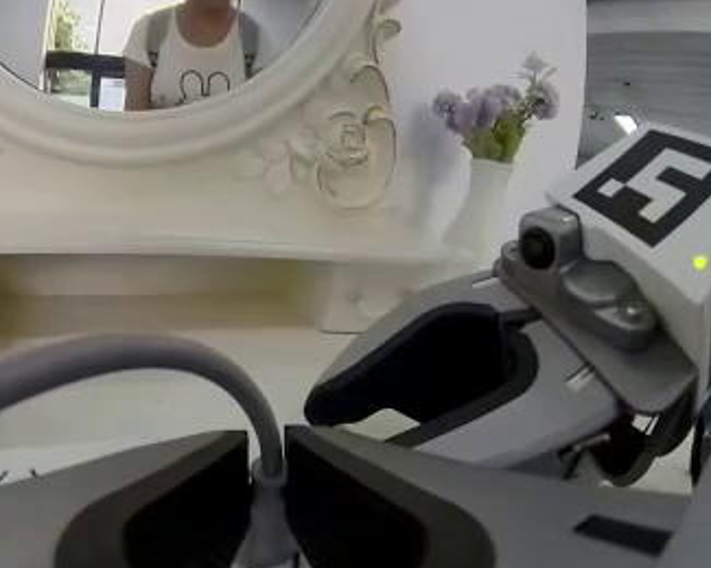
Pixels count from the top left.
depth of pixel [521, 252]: 149 mm
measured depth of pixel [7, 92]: 151 mm
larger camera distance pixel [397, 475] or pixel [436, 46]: pixel [436, 46]
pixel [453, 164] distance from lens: 533 mm
